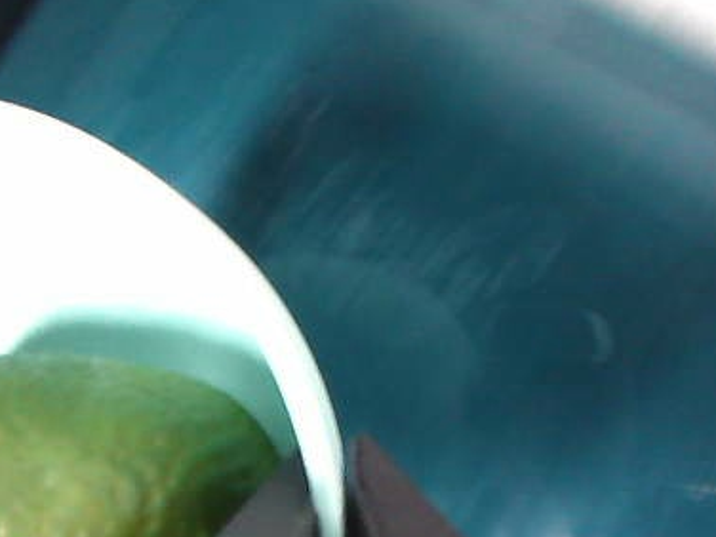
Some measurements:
The camera sees point 642,299 at a depth of 208 mm.
From point 642,299 to point 461,35 it is 80 mm.
The real-world distance between point 324,536 and point 223,391 is approximately 42 mm.
From the look of it, point 324,536 is 97 mm from the camera.
Along the camera's viewing axis, point 511,250 is 215 mm out.
Between point 223,391 and point 555,98, the lens is nearest to point 223,391.
